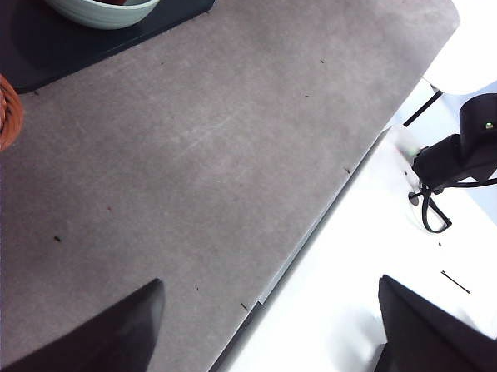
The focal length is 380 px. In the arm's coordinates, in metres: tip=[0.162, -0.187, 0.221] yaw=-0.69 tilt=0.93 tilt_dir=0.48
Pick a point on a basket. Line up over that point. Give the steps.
Basket: pixel (12, 112)
Going straight down, the gripper lands at: (150, 348)
Gap right in the picture ≈ -0.115 m
Gap up in the picture ≈ 0.124 m
Picture right, in the arm's axes = (cos(yaw), sin(yaw)) = (cos(-0.69), sin(-0.69)) = (0.771, -0.637)
Picture up, in the arm's axes = (-sin(yaw), cos(yaw)) = (0.637, 0.771)
Move = gap right × picture right + gap up × picture up = -0.115 × (0.771, -0.637) + 0.124 × (0.637, 0.771) = (-0.010, 0.169) m
New position = tip + move = (0.162, -0.187) + (-0.010, 0.169) = (0.152, -0.018) m
Distance to move = √((-0.010)² + 0.169²) = 0.169 m
Lined up before moving (within 0.02 m)? 0.169 ≥ 0.02, so no
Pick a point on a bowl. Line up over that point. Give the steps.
Bowl: pixel (84, 11)
Going straight down, the gripper lands at: (150, 348)
Gap right in the picture ≈ -0.098 m
Gap up in the picture ≈ 0.245 m
Picture right, in the arm's axes = (cos(yaw), sin(yaw)) = (cos(-0.69), sin(-0.69)) = (0.771, -0.637)
Picture up, in the arm's axes = (-sin(yaw), cos(yaw)) = (0.637, 0.771)
Move = gap right × picture right + gap up × picture up = -0.098 × (0.771, -0.637) + 0.245 × (0.637, 0.771) = (0.081, 0.251) m
New position = tip + move = (0.162, -0.187) + (0.081, 0.251) = (0.243, 0.064) m
Distance to move = √(0.081² + 0.251²) = 0.264 m
Lined up before moving (within 0.02 m)? 0.264 ≥ 0.02, so no
